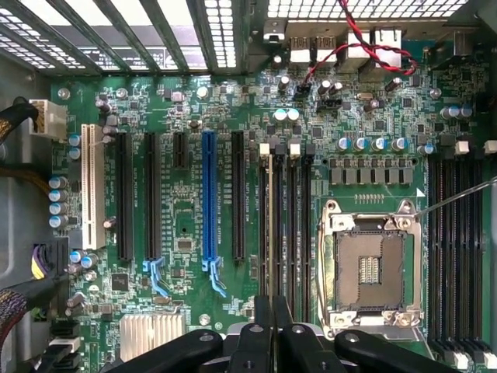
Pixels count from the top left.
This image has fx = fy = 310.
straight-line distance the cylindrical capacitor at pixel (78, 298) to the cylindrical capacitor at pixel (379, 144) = 24.3 centimetres
